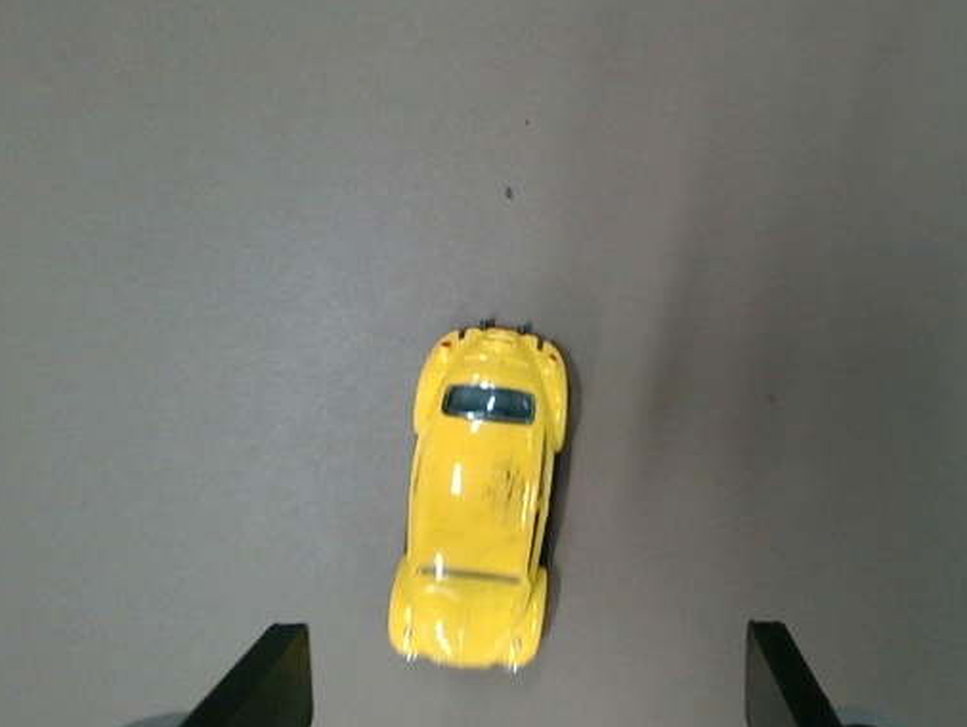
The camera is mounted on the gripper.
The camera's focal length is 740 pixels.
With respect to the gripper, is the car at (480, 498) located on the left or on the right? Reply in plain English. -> To grasp the car at (480, 498), the jaws have to slide left.
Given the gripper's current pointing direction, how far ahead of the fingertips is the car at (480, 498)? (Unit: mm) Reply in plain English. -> The remaining forward travel before the fingers are even with the car at (480, 498) is 45 mm.
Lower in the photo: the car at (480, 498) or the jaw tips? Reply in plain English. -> The jaw tips are lower in the photo.
